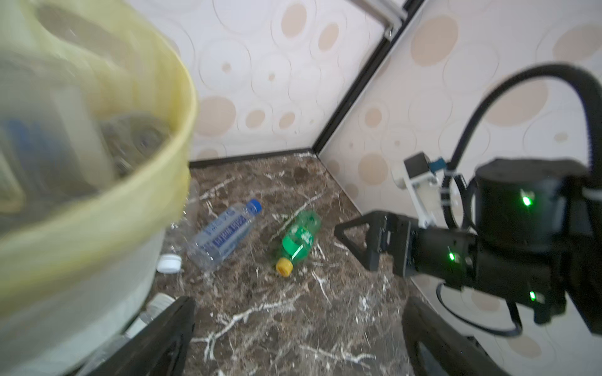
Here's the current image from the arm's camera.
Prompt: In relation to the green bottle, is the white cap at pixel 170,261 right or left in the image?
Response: left

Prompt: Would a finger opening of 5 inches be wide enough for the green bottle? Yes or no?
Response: yes

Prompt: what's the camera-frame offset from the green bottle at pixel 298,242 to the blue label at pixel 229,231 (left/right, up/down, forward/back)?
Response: left by 4.8 inches, up by 1.3 inches, back by 2.5 inches

